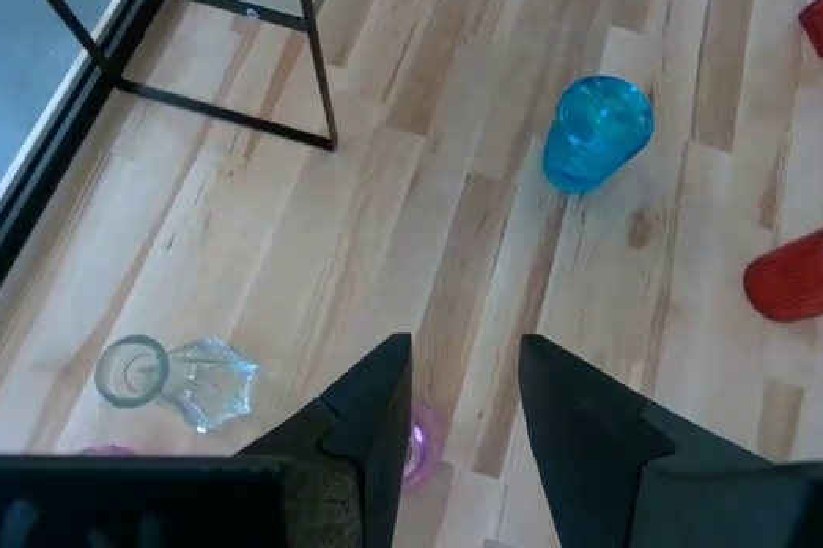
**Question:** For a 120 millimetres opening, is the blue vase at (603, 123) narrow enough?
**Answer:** yes

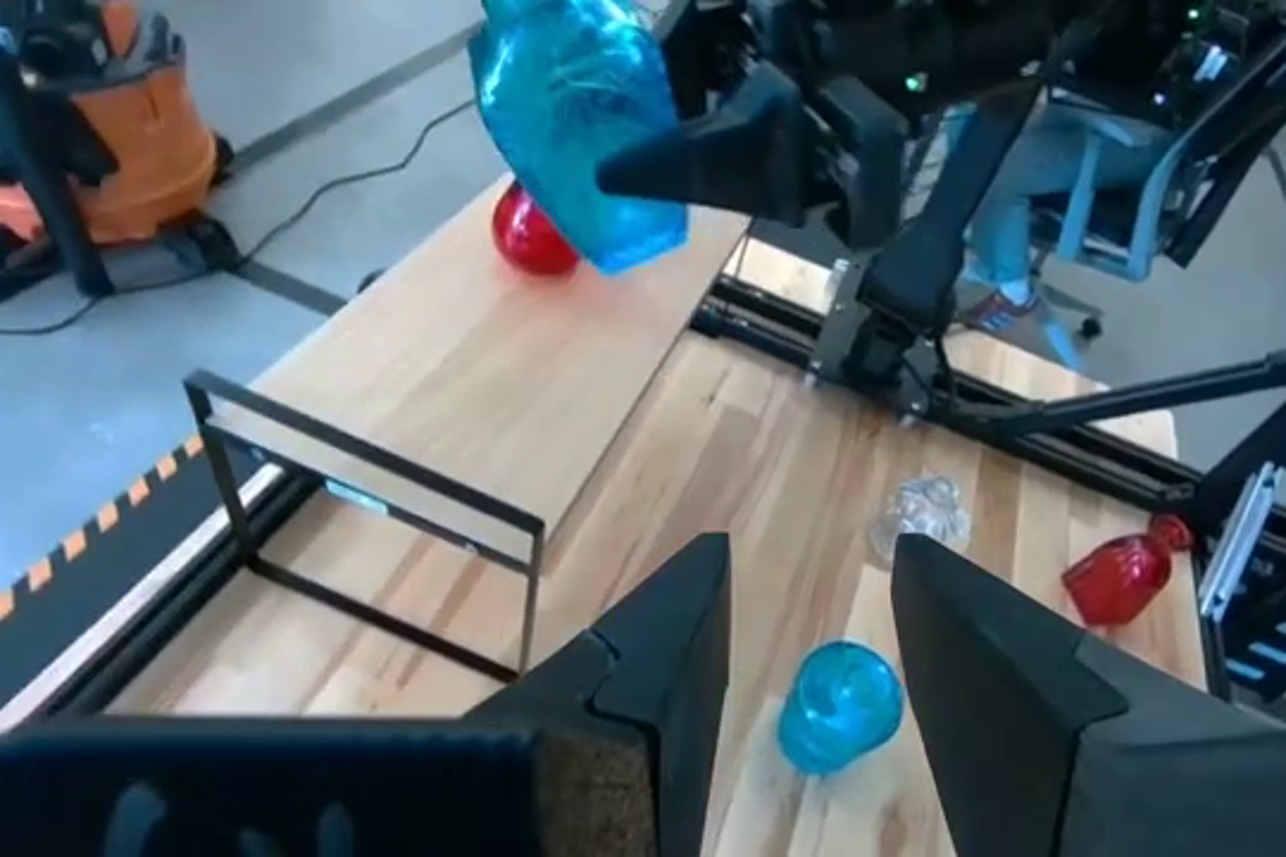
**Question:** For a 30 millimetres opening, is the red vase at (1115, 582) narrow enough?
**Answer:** no

